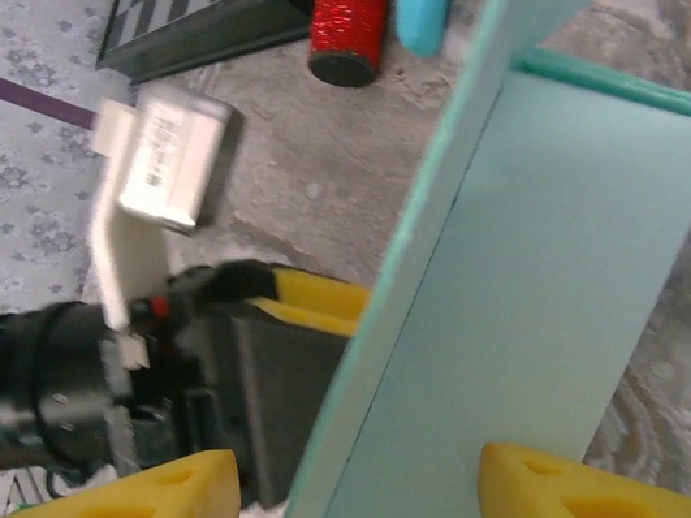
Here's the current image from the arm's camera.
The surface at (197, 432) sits 14.7 cm from the camera.
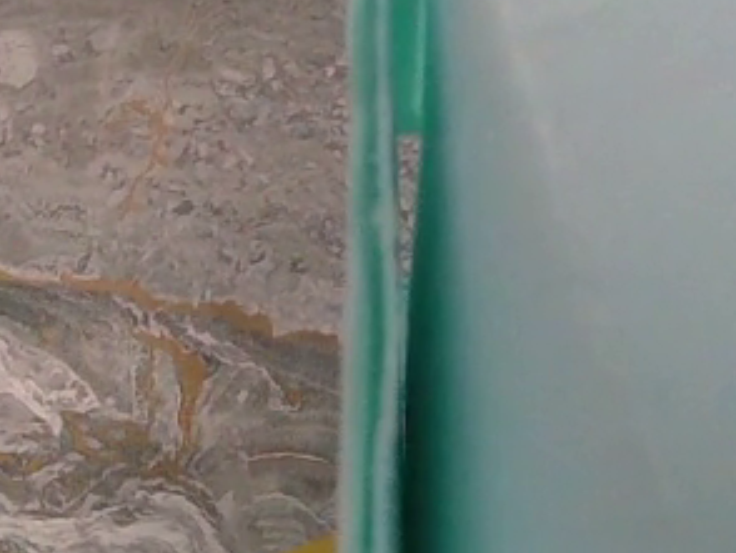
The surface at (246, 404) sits 17.6 cm from the camera.
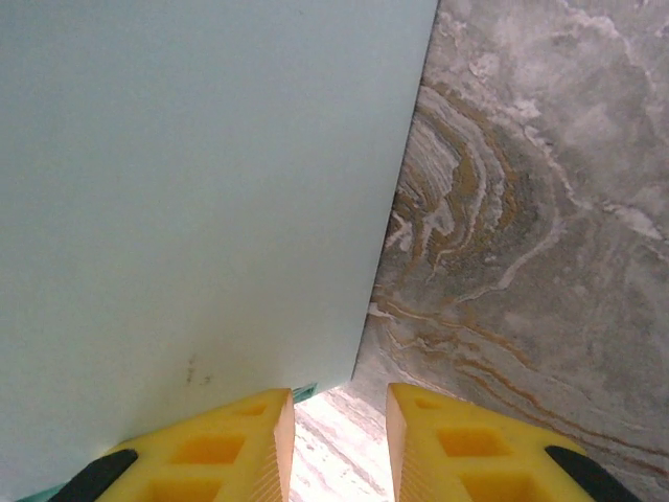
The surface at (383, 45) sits 9.3 cm from the camera.
